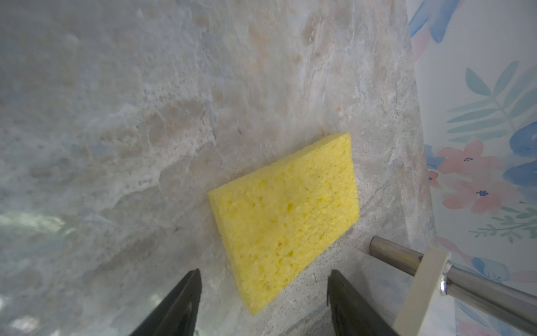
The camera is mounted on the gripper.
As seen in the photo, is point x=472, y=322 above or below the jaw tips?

below

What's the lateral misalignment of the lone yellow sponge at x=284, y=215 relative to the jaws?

right: 15 millimeters

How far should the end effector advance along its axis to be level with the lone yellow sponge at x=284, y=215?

39 millimeters

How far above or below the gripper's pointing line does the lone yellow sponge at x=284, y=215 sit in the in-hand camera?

up: 8 millimeters

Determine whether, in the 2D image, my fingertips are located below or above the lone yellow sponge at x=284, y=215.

below

